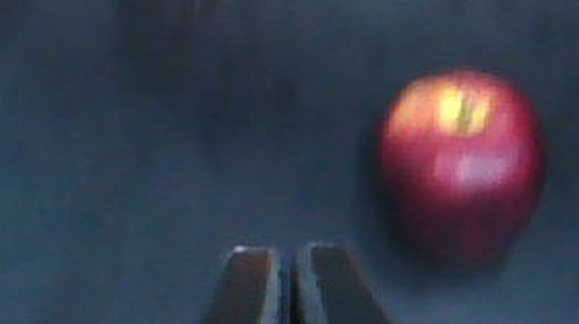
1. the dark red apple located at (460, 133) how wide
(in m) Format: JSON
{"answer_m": 0.067}
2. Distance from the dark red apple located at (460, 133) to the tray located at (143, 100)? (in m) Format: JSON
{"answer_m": 0.184}
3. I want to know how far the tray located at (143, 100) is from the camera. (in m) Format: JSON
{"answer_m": 0.538}
